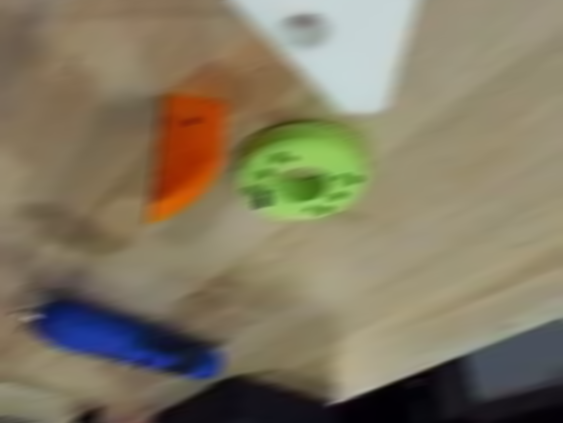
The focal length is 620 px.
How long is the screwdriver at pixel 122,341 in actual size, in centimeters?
21.6cm

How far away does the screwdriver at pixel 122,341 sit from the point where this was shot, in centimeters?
62.5cm

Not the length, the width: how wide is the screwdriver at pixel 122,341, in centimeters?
4.5cm

